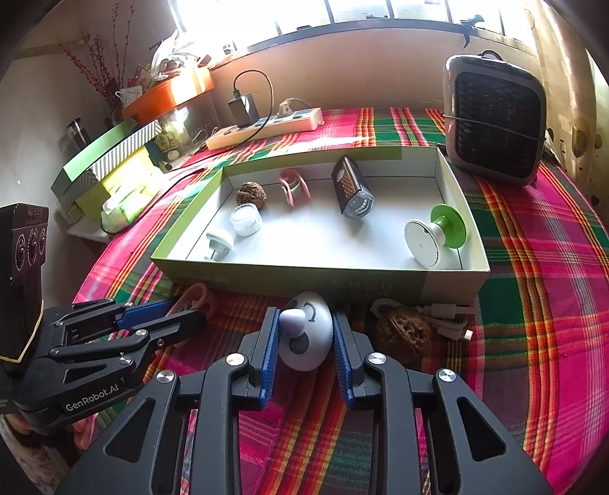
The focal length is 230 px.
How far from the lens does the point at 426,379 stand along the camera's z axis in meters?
0.067

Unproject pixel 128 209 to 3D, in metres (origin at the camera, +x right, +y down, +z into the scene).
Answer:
(-0.290, -0.077, 0.307)

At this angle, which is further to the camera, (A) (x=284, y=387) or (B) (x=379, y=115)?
(B) (x=379, y=115)

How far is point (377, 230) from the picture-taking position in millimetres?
175

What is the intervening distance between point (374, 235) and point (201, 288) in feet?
0.445

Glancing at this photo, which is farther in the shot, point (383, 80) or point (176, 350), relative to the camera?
point (383, 80)

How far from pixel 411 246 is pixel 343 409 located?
0.109 metres

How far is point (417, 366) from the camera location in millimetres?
105

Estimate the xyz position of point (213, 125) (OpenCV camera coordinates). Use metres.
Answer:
(-0.263, -0.383, 0.576)

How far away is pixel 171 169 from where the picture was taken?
47.1cm

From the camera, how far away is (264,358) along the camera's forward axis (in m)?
0.081

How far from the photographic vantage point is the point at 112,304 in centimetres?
13.8

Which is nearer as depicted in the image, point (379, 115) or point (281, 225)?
point (281, 225)

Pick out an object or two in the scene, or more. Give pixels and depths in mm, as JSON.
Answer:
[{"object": "box", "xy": [304, 280], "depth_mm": 130}, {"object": "white knob", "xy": [306, 336], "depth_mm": 105}]

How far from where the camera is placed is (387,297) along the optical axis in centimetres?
12.3

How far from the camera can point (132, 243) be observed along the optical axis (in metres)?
0.280

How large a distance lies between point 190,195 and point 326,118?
0.304m

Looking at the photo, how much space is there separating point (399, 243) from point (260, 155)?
0.272m
